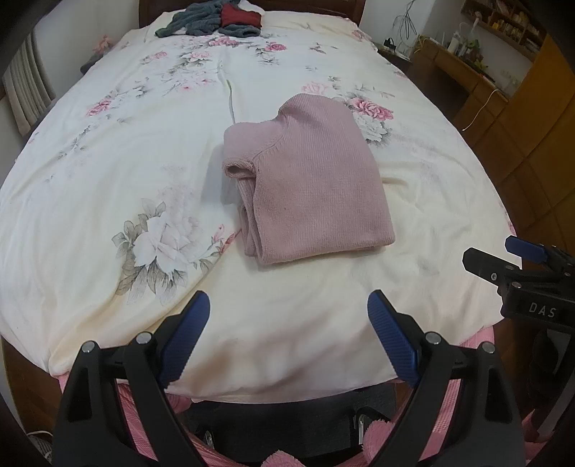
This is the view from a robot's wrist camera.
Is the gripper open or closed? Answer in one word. Open
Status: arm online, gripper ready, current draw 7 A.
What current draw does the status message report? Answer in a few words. 7 A
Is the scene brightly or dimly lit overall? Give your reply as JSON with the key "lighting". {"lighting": "bright"}
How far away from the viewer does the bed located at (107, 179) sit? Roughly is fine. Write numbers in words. Three hundred twelve millimetres.
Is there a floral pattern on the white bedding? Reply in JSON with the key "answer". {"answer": "yes"}
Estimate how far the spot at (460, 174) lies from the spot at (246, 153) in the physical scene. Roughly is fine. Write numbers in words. Five hundred forty-two millimetres.
